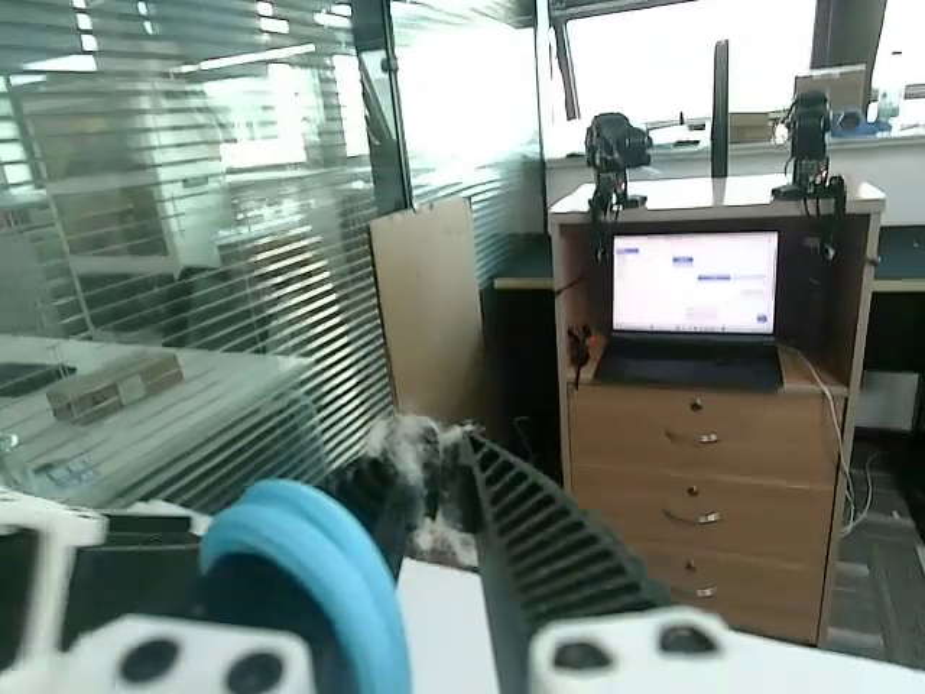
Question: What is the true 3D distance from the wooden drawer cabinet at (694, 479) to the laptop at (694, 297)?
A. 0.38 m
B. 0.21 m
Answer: A

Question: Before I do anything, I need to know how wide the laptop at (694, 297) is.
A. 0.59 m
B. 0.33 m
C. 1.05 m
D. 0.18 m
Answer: B

